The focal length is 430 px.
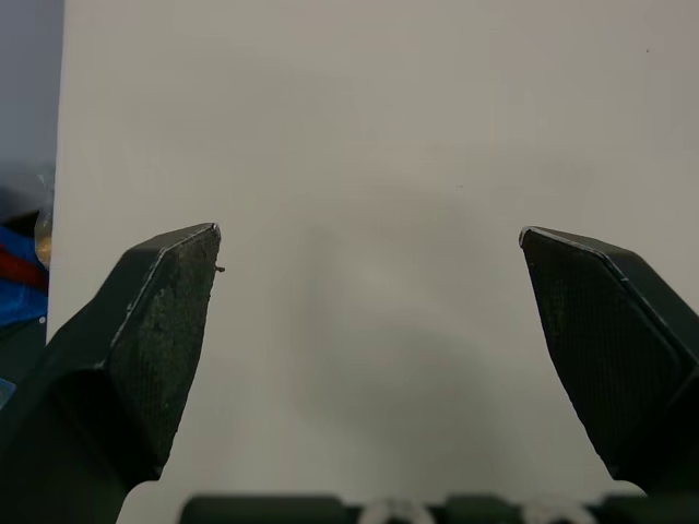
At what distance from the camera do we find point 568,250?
0.080 metres

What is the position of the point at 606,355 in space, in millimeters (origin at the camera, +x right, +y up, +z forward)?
(42, -15, 68)

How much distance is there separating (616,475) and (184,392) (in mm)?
73

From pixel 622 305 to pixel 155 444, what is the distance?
7.5 cm

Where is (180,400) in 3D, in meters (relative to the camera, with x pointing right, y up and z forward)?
(-0.029, -0.024, 0.074)

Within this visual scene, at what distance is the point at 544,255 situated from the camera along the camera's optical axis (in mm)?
89

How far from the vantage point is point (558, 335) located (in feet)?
0.271

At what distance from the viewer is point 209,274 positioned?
0.306 feet

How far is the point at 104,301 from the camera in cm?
6.1

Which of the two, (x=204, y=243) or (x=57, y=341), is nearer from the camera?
(x=57, y=341)

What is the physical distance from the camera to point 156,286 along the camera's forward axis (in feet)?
0.217

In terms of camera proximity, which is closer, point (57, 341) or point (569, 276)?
point (57, 341)

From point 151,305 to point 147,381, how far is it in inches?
0.44

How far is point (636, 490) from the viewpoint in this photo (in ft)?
0.268

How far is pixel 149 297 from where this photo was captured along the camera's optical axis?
64 mm

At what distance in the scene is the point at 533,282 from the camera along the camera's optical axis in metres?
0.094

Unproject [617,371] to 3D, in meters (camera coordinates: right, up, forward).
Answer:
(0.042, -0.017, 0.066)

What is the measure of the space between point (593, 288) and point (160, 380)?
2.84 inches

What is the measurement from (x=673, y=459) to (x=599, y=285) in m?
0.026
